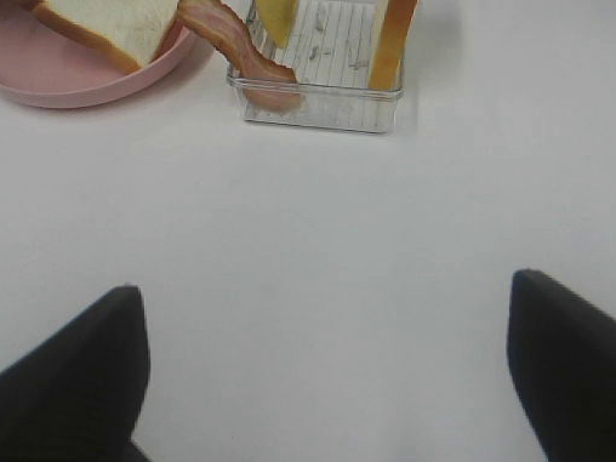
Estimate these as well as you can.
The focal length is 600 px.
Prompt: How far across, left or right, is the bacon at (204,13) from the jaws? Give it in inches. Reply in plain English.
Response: Taken left-right from the claw, the bacon at (204,13) is located 3.0 inches to the left.

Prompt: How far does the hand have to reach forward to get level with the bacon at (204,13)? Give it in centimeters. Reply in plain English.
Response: Projected onto the approach axis, the distance from the fingertips to the bacon at (204,13) comes to 35.6 centimeters.

